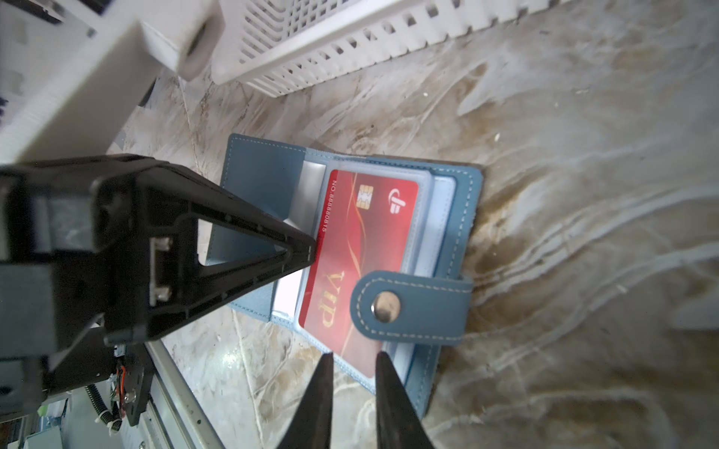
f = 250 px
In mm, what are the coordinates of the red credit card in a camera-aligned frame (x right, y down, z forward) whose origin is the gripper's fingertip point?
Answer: (8, -56, 29)
